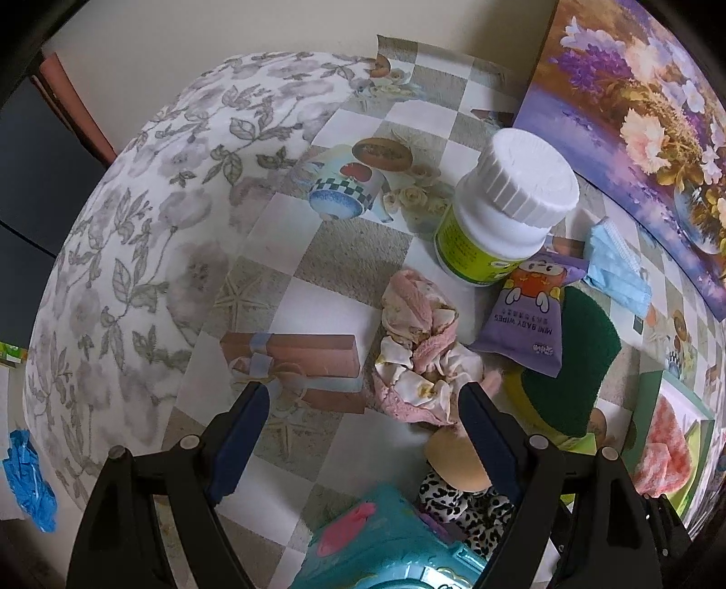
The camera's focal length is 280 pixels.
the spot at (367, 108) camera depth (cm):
23
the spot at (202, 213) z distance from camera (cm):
20
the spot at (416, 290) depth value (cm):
16
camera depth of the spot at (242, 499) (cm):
15
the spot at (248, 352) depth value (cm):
17
